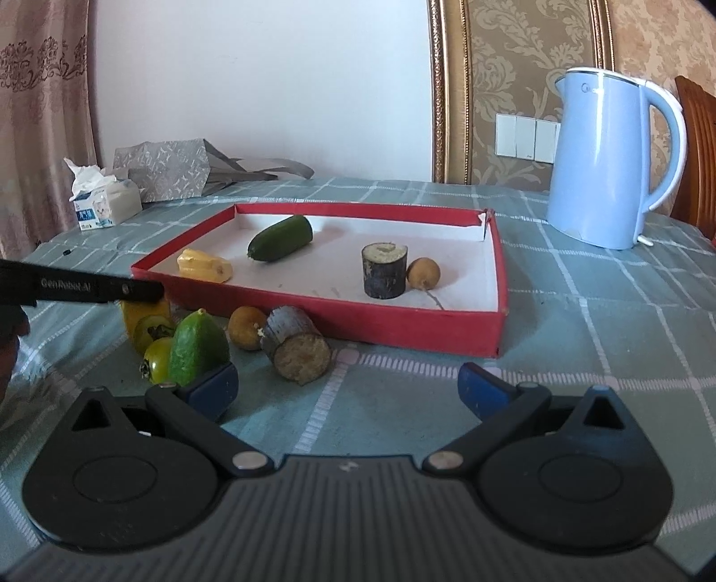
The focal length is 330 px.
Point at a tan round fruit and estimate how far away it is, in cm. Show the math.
Location: (247, 320)
Endpoints: (241, 348), (251, 306)
Span in the image = √((251 − 241)² + (348 − 306)²) = 43 px
Physical span ≈ 2.8 cm
Depth = focal length × physical span ÷ span in the image = 330 × 2.8 ÷ 43 = 21.5 cm
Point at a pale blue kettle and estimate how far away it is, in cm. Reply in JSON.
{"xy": [600, 197], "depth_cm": 32.2}
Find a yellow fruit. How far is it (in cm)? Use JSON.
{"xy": [200, 265], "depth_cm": 28.3}
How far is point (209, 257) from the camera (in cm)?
28.5
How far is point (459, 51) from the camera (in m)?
0.521
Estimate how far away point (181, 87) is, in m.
0.806
